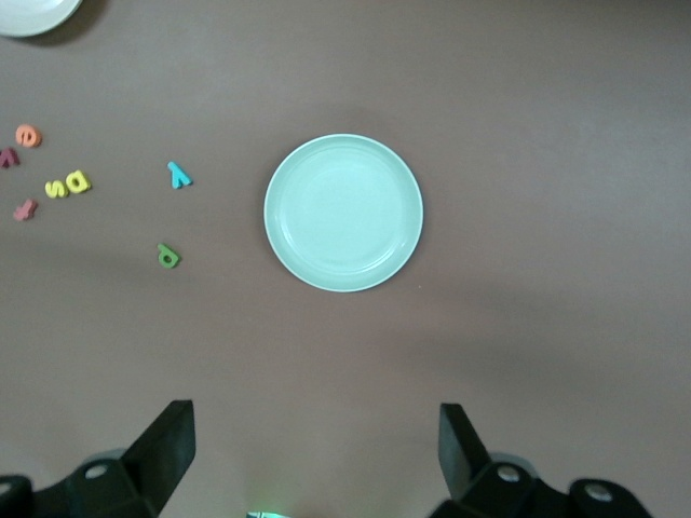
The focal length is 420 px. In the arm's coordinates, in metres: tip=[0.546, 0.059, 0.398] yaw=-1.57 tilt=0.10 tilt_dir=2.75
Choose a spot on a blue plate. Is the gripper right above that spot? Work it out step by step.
Blue plate: at (343, 200)
Going straight down, the gripper lands at: (348, 244)
Gap right in the image: about -0.004 m
Gap up in the image: about 0.057 m
Image right, in the arm's axes = (cos(yaw), sin(yaw)) = (cos(-1.57), sin(-1.57)) = (0.001, -1.000)
Image up, in the arm's axes = (-sin(yaw), cos(yaw)) = (1.000, 0.001)
Move = gap right * image right + gap up * image up = -0.004 * (0.001, -1.000) + 0.057 * (1.000, 0.001) = (0.057, 0.004) m
Target = tip + move = (0.546, 0.059) + (0.057, 0.004) = (0.603, 0.063) m
Distance to move = sqrt(0.057^2 + 0.004^2) = 0.057 m
Lined up (within 0.02 m)? 0.057 >= 0.02, so no
